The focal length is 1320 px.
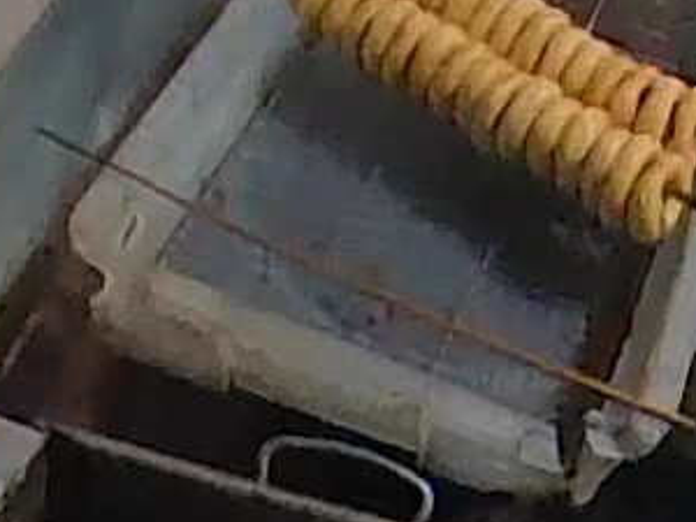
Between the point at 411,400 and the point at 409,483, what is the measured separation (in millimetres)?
123

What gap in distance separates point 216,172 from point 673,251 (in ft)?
1.30

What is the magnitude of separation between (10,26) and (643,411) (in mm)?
552

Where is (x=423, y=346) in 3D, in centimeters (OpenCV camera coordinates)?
(5.6, 6.5, 99.6)

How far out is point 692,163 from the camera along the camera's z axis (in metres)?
1.10

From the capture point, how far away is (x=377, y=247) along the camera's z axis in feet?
3.84

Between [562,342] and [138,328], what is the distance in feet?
1.17

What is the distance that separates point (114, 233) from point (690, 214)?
46.7 cm

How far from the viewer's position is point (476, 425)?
3.081 feet

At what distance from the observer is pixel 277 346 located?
3.243 ft

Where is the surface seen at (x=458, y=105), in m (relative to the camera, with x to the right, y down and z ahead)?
(0.094, -0.133, 1.157)

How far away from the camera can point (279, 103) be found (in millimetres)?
1206

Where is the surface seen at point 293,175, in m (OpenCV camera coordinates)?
(-0.049, -0.076, 1.178)

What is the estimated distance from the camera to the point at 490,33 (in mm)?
1173

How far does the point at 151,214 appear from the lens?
1075mm

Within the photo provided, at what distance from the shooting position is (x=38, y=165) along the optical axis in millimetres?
1084

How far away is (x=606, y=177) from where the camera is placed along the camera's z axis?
3.591 feet
